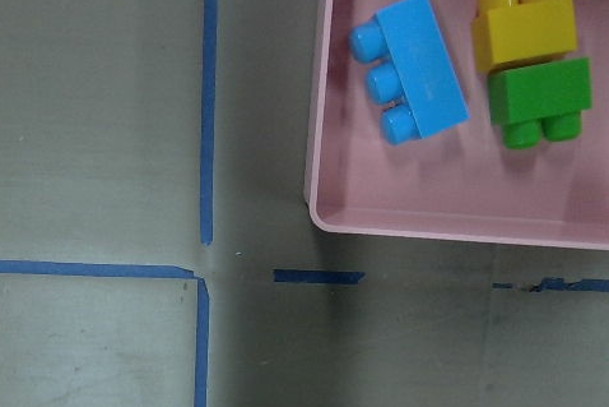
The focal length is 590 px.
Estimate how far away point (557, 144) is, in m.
0.47
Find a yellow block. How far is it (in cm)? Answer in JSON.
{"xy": [526, 28], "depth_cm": 41.8}
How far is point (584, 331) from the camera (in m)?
0.50
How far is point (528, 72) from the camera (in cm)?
42.3
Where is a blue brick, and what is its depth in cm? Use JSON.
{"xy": [413, 77], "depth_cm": 42.3}
